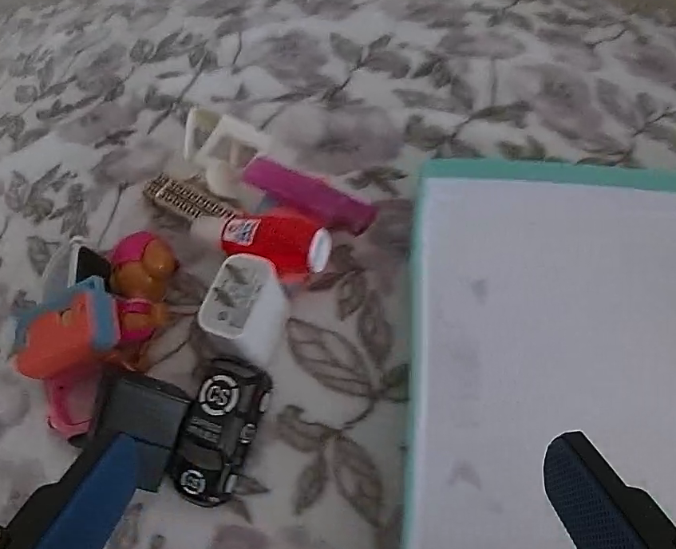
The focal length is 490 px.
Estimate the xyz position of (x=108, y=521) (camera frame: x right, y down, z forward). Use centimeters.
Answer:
(-4.8, 5.1, 8.5)

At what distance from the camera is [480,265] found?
257 mm

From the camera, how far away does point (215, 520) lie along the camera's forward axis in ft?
0.69

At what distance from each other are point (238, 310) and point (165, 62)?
0.30 metres

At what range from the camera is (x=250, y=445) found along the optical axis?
22.2cm

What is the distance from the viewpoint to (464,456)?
21.0 cm

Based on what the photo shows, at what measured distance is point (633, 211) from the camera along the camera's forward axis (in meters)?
0.26

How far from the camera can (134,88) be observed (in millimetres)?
387

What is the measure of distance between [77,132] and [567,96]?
382 millimetres

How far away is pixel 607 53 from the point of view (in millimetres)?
343

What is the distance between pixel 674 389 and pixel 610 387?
0.130 feet

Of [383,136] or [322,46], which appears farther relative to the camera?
[322,46]

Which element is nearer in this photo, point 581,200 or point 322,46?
point 581,200

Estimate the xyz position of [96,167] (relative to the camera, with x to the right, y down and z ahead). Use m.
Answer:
(-0.186, -0.084, 0.342)

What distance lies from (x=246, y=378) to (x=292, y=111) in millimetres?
191

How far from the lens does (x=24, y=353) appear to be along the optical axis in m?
0.23

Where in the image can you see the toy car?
(221,431)

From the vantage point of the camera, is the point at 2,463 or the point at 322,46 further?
the point at 322,46
